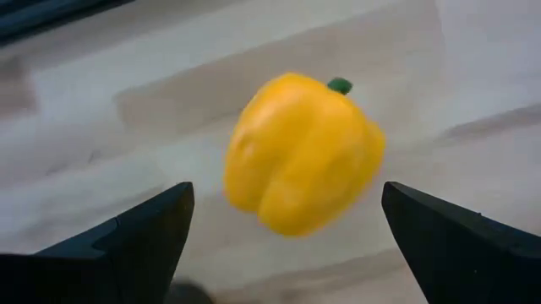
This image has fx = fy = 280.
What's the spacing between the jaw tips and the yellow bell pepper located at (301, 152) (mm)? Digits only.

19

